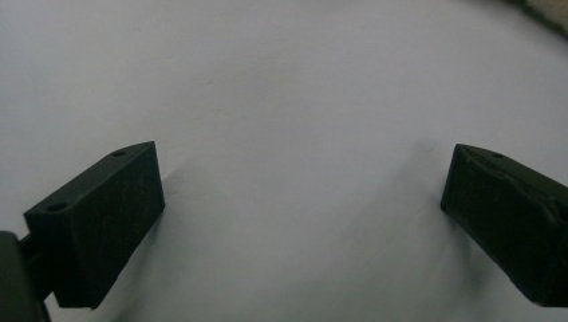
| point (15,32) behind point (272,231) (depth) | 1.3 inches. |
| dist point (446,28) to point (501,163) | 3.5 inches. |
| distant one of point (378,54), point (501,163) | Point (378,54). |
